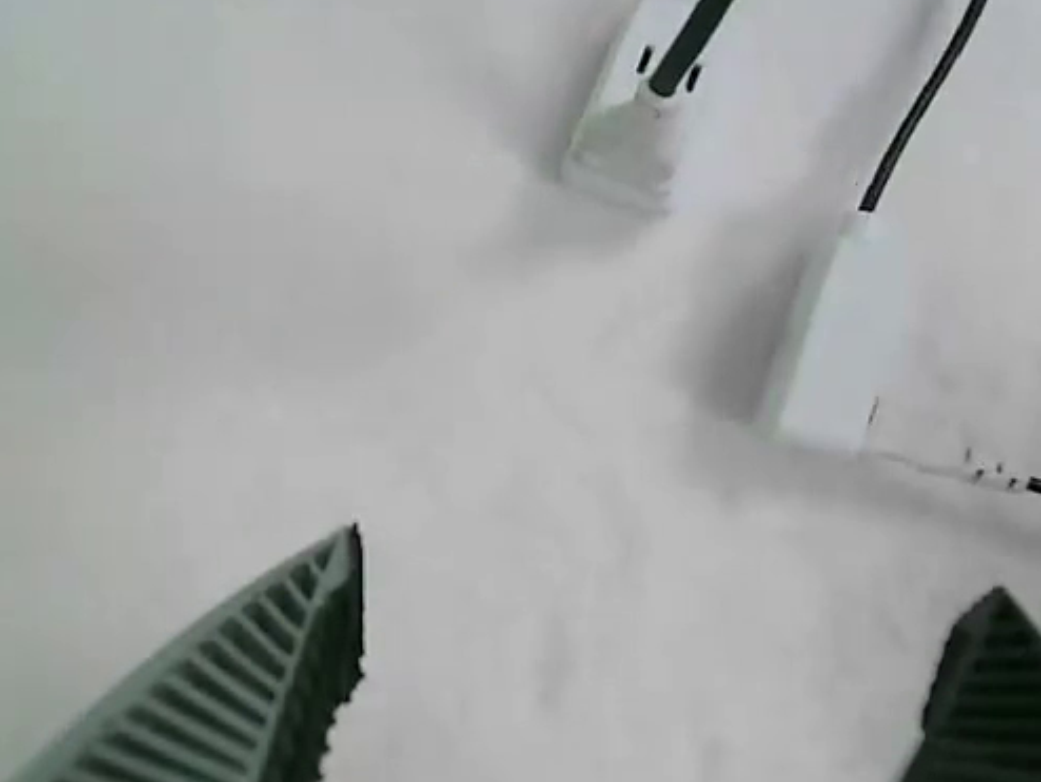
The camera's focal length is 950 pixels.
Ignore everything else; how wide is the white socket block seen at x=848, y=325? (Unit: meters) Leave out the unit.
0.027

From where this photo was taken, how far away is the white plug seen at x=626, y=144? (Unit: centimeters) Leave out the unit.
20.4

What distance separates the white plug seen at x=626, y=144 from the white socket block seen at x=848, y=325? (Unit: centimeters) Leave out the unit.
7.9

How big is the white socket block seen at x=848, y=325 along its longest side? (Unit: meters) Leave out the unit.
0.059

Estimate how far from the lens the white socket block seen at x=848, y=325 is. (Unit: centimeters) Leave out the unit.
23.7

